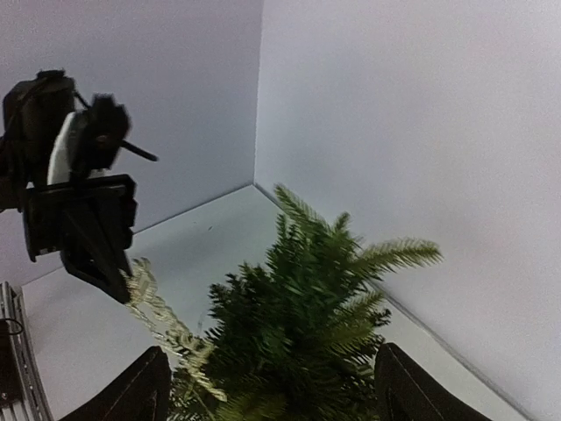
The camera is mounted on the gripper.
Prompt: Which object, the spot at pixel (x=477, y=331) or the spot at pixel (x=459, y=139), has more distance to the camera?
a) the spot at pixel (x=459, y=139)
b) the spot at pixel (x=477, y=331)
Response: b

Prompt: Is the distance from the camera to the spot at pixel (x=115, y=203) smaller than the distance from the camera to the spot at pixel (x=270, y=241)?
a) Yes
b) No
Response: a

Prompt: Note to self: check how much farther the spot at pixel (x=194, y=103) is from the camera than the spot at pixel (x=417, y=389).
a) 56.5 cm
b) 31.4 cm
Response: a

Prompt: Between the spot at pixel (x=158, y=407) and the spot at pixel (x=417, y=389), how far is it?
a) 14.9 cm
b) 4.3 cm
c) 8.0 cm
Response: c

Prompt: i need the depth for the spot at pixel (x=158, y=407)
a) 38.0 cm
b) 8.1 cm
c) 13.6 cm
d) 22.7 cm
Response: b

